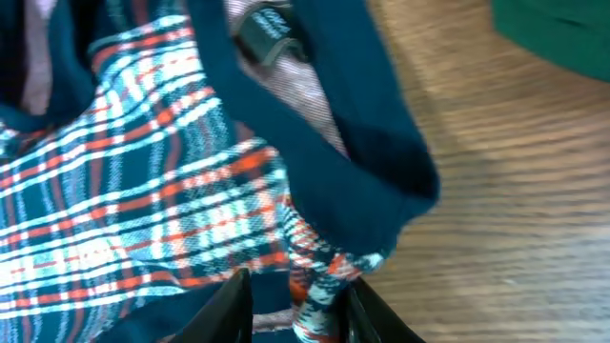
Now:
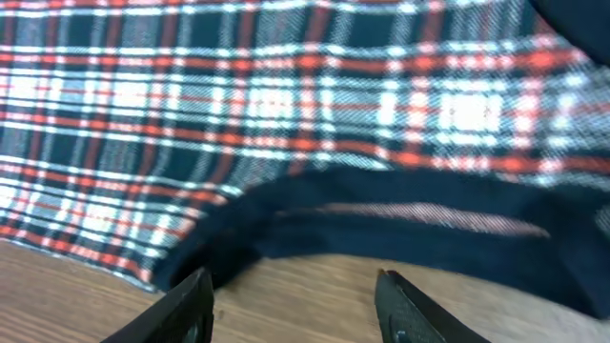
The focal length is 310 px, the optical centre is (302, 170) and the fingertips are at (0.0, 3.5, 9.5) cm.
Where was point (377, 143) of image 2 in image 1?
[167, 273]
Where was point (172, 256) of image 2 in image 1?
out of view
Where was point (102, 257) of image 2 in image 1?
out of view
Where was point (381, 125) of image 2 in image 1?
[158, 259]
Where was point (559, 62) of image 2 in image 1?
[262, 161]
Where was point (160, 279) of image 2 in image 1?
out of view
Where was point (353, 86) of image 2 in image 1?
[132, 227]
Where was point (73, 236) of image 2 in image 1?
out of view
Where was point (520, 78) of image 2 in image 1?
[245, 181]
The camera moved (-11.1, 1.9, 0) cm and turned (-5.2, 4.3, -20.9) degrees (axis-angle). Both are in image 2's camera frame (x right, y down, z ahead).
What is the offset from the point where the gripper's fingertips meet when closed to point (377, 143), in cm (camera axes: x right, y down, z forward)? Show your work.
Same point in image 1: (167, 273)
Lens distortion: small
With the camera's turn undone = (167, 273) rotated by (5.2, -4.3, 20.9) degrees = (118, 187)
Shift in x = 118 - 377 = -259 px
Pixels from centre = 118 - 302 = -184 px
Depth = (focal length × move right - pixels from centre × move ahead) / shift = (310 × (-11.1) - (-184) × 0) / (-259) = (-3441 - 0) / (-259) = -3441 / (-259) = 13.3 cm
Right of the camera = (x - centre x) × depth / focal length = (377 - 302) × 13.3 / 310 = 3.2 cm
Down from the camera = (y - centre y) × depth / focal length = (143 - 170) × 13.3 / 310 = -1.2 cm
Offset = (right, down, depth) - fingertips = (3.2, -1.2, 13.3) - (0.0, 3.5, 9.5) = (3.2, -4.7, 3.8) cm
Would the fingertips close on that exact spot? no
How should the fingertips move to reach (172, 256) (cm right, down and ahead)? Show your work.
Same point in image 1: out of view, so can't triangulate
Estimated depth ≈ 14.2 cm
Right of the camera = (x - centre x) × depth / focal length = (172 - 302) × 14.2 / 310 = -6.0 cm
Down from the camera = (y - centre y) × depth / focal length = (256 - 170) × 14.2 / 310 = 3.9 cm
Offset = (right, down, depth) - fingertips = (-6.0, 3.9, 14.2) - (0.0, 3.5, 9.5) = (-6.0, 0.4, 4.7) cm
Would the fingertips close on that exact spot? no
